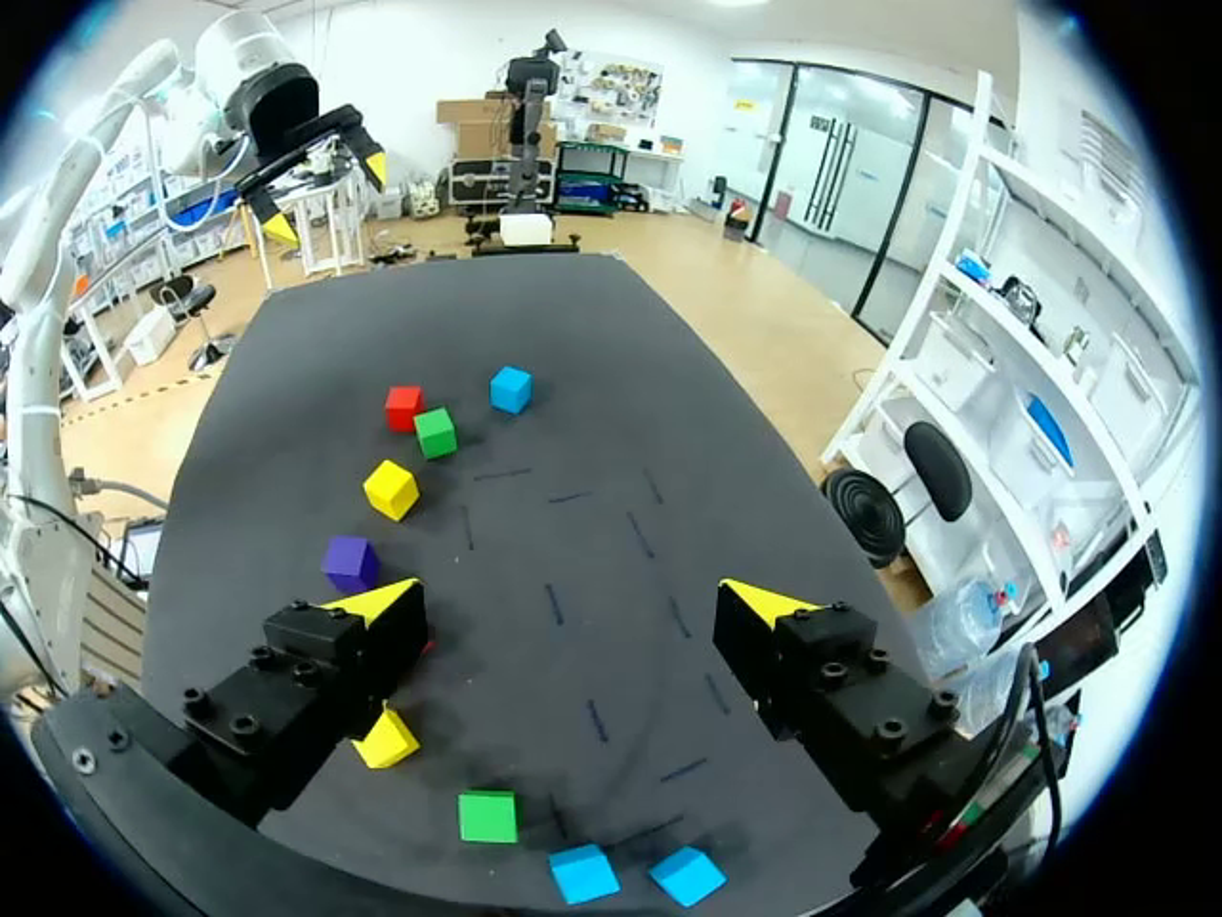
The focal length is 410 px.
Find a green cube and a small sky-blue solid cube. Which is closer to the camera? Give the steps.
Green cube: at (434, 428), depth ≈ 32.9 cm
Small sky-blue solid cube: at (510, 383), depth ≈ 38.1 cm
Comparison: 32.9 < 38.1
Closer to the camera: green cube
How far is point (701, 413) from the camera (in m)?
0.43
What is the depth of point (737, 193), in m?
3.72
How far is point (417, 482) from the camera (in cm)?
32.3
